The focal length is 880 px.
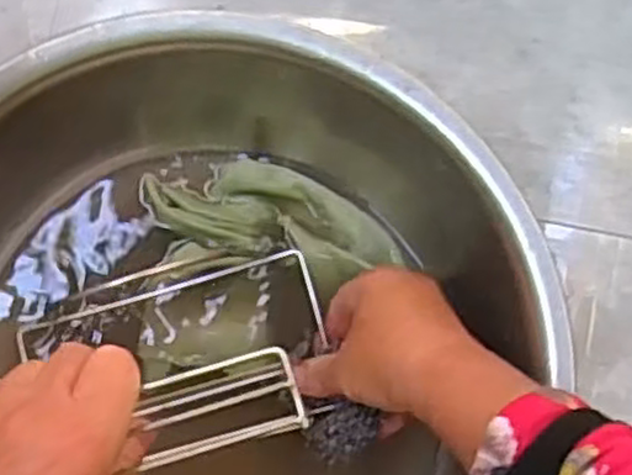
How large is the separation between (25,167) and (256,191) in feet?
0.462

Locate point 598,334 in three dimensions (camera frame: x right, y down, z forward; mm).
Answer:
(176, 62, 567)

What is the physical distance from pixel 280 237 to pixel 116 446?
0.803ft

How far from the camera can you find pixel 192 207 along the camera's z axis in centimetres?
55.0

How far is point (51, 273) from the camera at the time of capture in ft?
1.748

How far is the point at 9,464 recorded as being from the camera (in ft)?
1.013

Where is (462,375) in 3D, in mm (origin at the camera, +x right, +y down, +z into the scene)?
(64, 61, 389)

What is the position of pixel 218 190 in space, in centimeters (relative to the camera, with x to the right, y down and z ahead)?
(-6.2, -2.9, 55.2)

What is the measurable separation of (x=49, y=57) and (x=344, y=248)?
7.97 inches

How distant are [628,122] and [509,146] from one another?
3.00 inches

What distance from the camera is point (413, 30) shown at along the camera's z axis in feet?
1.958

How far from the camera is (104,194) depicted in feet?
1.792

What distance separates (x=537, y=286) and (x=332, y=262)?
0.134m

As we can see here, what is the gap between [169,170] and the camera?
21.72 inches

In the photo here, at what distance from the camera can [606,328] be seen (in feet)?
1.857

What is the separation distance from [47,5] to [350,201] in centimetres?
24.8

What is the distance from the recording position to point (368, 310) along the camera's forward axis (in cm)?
44.2

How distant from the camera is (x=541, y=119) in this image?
0.585 meters

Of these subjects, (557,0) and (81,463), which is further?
(557,0)
